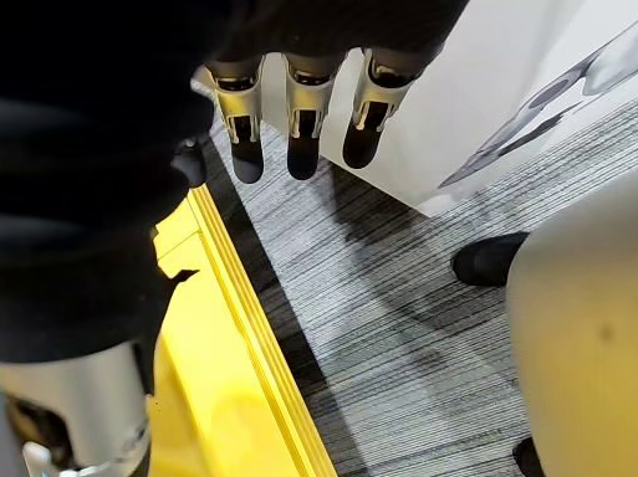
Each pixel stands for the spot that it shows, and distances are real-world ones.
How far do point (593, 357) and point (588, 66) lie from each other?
0.207 m

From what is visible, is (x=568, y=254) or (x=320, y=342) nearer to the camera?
(x=568, y=254)

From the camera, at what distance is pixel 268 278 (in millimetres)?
671

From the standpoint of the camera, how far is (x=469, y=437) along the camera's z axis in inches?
21.66

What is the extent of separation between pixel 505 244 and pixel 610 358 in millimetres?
370

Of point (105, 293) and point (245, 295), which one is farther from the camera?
point (245, 295)

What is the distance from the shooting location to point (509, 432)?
0.534m

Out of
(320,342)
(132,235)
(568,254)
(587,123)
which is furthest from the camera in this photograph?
(320,342)

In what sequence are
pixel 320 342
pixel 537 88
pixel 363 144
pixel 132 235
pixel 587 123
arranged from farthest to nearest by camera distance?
pixel 320 342 → pixel 587 123 → pixel 537 88 → pixel 363 144 → pixel 132 235

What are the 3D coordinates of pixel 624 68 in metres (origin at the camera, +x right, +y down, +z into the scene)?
(0.245, -0.137, 0.321)

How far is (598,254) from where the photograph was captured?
0.160m

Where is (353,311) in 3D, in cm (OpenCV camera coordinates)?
(5.4, 11.8, 60.9)

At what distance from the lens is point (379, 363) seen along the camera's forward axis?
594 mm

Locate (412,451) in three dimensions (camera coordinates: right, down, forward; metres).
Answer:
(0.138, 0.320, 0.576)

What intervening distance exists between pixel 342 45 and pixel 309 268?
1.895ft

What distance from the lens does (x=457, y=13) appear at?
70 millimetres

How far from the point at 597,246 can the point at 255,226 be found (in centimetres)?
56.7

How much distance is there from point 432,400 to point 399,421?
6.2 cm

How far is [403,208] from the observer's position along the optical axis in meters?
0.577

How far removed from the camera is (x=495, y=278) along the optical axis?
1.655 ft

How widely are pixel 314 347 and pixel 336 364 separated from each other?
4.6cm

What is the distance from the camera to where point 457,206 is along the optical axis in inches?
21.40
